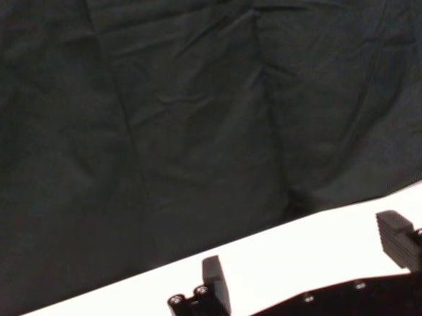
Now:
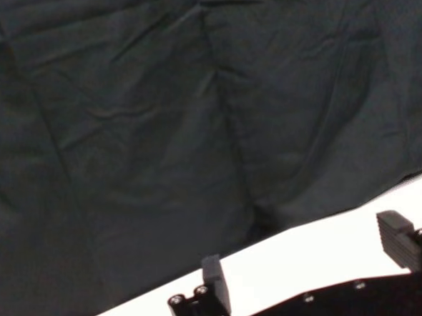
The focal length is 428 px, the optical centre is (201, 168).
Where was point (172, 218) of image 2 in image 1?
[216, 193]
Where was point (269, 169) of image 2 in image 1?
[305, 157]
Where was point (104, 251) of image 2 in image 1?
[158, 216]
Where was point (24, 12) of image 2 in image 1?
[111, 12]
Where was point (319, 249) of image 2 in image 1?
[345, 228]
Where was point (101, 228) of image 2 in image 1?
[157, 196]
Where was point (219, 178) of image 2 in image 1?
[259, 161]
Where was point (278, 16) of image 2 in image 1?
[322, 21]
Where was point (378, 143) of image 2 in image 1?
[407, 139]
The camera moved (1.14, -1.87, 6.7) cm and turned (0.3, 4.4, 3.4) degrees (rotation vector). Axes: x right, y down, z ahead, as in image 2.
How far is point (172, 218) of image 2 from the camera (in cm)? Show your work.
Match in image 1: (216, 193)
Lens distortion: small
With the camera's turn undone = (216, 193) rotated by (-0.3, -4.4, -3.4) degrees = (185, 195)
Shift in y = 195 - 218 = -23 px
Pixels from centre = 195 - 168 = 27 px
Depth = (focal length * move down - pixels from centre * move ahead) / shift = (428 * (-1.87) - 27 * 6.7) / (-23) = (-800.36 - 180.9) / (-23) = -981.26 / (-23) = 42.7 cm
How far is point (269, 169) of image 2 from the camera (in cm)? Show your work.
Match in image 1: (305, 157)
Lens distortion: small
With the camera's turn undone = (305, 157) rotated by (-0.3, -4.4, -3.4) degrees = (270, 154)
Shift in y = 154 - 169 = -15 px
Pixels from centre = 154 - 168 = -14 px
Depth = (focal length * move down - pixels from centre * move ahead) / shift = (428 * (-1.87) - (-14) * 6.7) / (-15) = (-800.36 - (-93.8)) / (-15) = -706.56 / (-15) = 47.1 cm
